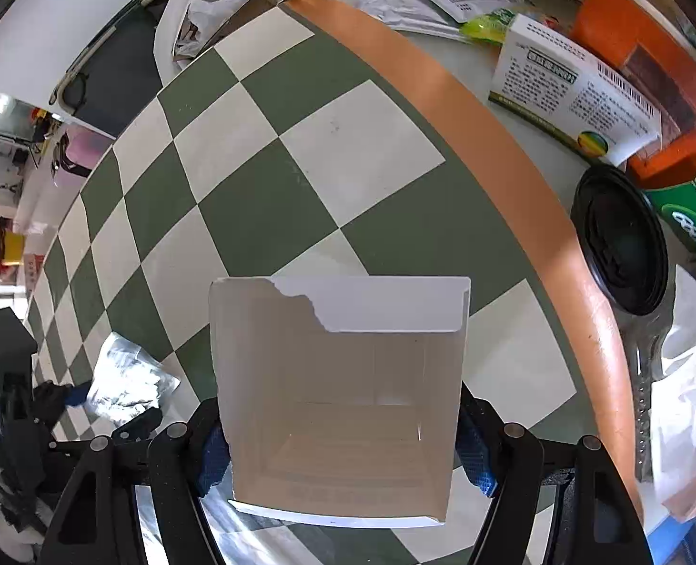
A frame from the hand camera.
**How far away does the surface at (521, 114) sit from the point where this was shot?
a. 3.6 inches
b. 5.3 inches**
b. 5.3 inches

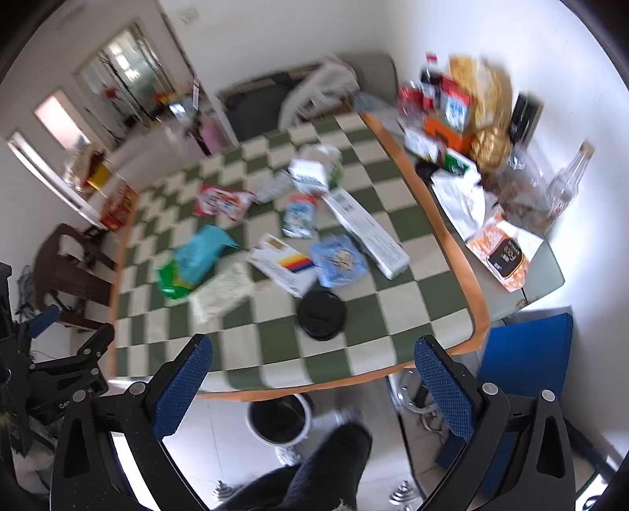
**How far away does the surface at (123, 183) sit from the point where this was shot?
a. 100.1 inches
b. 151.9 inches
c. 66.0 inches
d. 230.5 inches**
c. 66.0 inches

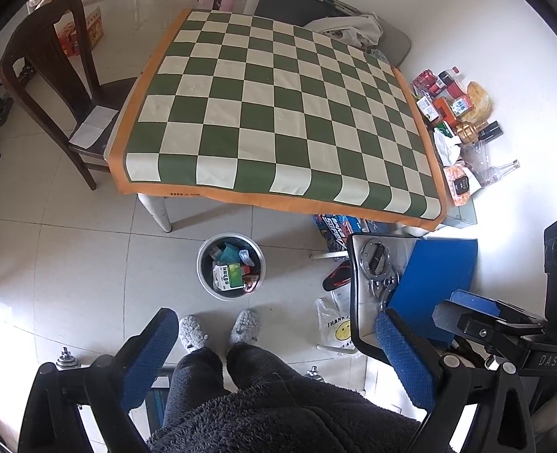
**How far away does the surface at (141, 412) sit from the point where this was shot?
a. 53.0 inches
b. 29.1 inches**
b. 29.1 inches

